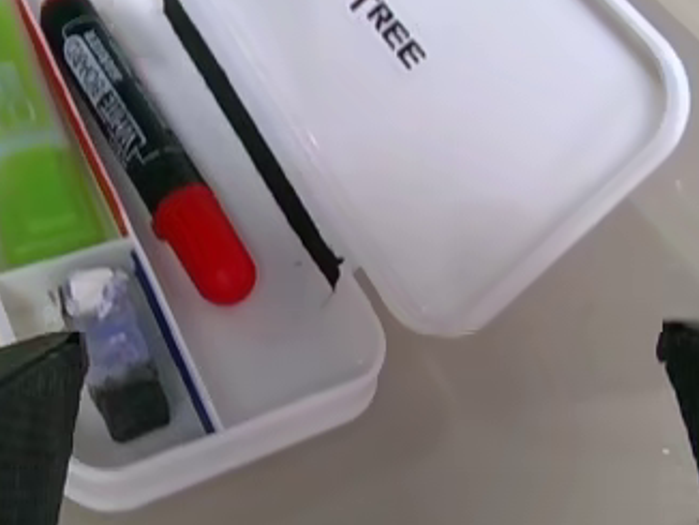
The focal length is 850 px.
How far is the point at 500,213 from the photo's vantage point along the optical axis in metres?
0.208

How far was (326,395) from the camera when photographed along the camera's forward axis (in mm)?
205

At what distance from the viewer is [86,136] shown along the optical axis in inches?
9.62

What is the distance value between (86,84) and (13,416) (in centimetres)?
20.1

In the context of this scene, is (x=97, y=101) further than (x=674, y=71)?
Yes

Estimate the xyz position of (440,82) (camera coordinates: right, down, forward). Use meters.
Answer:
(0.023, -0.047, 0.224)

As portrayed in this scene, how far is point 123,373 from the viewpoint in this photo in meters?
0.200

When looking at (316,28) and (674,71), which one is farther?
(316,28)

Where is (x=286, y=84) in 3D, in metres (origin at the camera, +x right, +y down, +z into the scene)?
(-0.020, -0.055, 0.263)

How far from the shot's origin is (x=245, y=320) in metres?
0.231

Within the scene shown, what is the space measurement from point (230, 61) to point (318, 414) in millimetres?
128

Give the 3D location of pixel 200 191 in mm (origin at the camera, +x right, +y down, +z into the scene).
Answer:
(-42, -20, 239)

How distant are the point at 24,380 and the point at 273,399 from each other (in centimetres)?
13.8

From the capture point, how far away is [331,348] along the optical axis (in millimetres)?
229

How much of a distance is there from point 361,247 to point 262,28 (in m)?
0.083

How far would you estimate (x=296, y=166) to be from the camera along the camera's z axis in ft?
0.844

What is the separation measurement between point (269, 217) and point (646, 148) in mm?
113

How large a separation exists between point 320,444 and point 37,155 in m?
0.114

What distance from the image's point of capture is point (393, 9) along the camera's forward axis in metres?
0.236

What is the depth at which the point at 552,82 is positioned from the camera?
20.2 centimetres
